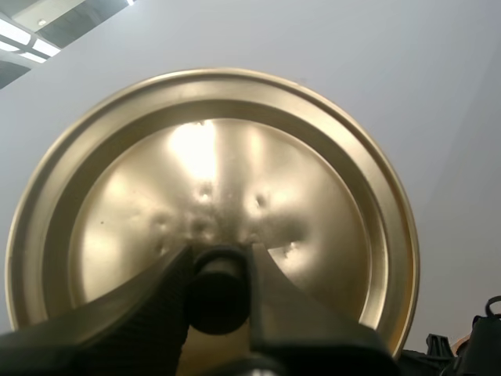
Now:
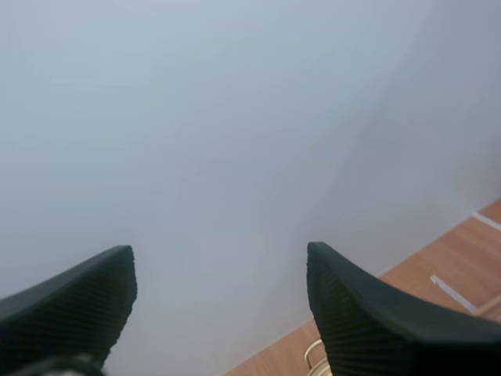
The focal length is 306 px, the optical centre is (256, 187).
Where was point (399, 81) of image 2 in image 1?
[447, 173]
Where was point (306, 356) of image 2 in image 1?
out of view
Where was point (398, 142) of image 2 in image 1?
[455, 220]
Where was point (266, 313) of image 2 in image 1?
out of view
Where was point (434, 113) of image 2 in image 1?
[485, 191]
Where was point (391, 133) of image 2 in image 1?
[448, 213]
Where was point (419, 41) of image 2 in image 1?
[459, 140]
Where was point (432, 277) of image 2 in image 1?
out of view
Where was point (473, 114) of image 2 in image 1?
out of view
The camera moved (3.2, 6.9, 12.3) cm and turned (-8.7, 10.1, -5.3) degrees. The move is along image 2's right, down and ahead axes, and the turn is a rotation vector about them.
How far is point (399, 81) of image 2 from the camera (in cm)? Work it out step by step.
Same point in image 1: (447, 173)
Lens distortion: small
With the camera's turn undone = (447, 173) rotated by (8.7, -10.1, 5.3) degrees = (383, 143)
Disparity in y = 143 − 81 = 62 px
Pixels from centre = 143 − 187 = -44 px
Depth = (focal length × move down − pixels from centre × move ahead) / disparity = (306 × 6.9 − (-44) × 12.3) / 62 = (2111.4 − (-541.2)) / 62 = 2652.6 / 62 = 42.8 cm
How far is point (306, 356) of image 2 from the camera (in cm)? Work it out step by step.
Same point in image 1: out of view, so can't triangulate
Depth by eye ≈ 49.0 cm
